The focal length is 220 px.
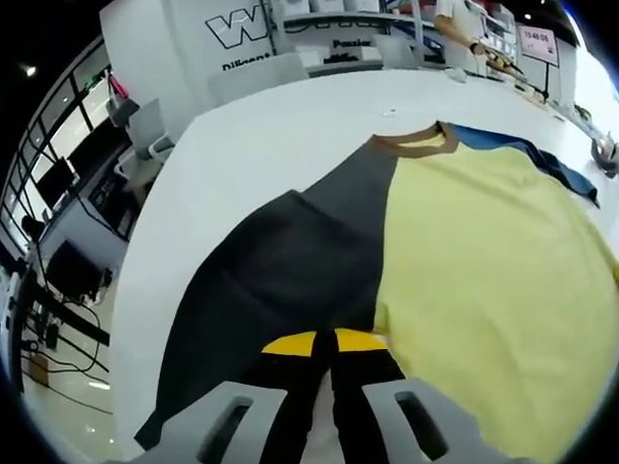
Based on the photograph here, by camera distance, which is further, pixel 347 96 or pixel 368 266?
pixel 347 96

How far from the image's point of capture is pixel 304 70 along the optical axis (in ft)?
2.648

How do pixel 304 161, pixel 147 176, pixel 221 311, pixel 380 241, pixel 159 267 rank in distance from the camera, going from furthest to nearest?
pixel 147 176, pixel 304 161, pixel 159 267, pixel 380 241, pixel 221 311

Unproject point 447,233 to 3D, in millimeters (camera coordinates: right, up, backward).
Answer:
(111, -1, -149)

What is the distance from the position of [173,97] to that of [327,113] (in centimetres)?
215.6

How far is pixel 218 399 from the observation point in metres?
0.049

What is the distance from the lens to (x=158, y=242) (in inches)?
8.60

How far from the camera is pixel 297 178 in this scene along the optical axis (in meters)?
0.239

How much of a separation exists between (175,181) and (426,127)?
1.417 ft

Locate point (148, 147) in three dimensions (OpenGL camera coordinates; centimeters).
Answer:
(-138.9, 73.5, -136.7)

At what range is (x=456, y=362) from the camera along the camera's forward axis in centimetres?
8.8

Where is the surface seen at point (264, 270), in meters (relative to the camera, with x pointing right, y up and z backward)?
(-0.033, -0.027, -0.152)

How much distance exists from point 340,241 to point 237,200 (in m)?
0.134

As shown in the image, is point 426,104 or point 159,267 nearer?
point 159,267

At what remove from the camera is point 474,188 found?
17.4 cm

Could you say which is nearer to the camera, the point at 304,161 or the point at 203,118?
the point at 304,161

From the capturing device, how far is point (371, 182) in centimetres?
20.4

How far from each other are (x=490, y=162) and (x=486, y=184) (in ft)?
0.203

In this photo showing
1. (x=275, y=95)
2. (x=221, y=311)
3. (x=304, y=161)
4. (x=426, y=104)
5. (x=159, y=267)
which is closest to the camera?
(x=221, y=311)

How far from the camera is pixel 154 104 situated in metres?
1.195

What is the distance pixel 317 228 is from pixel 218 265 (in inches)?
3.30

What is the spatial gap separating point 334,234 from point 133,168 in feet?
6.743

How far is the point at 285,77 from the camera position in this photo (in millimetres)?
799
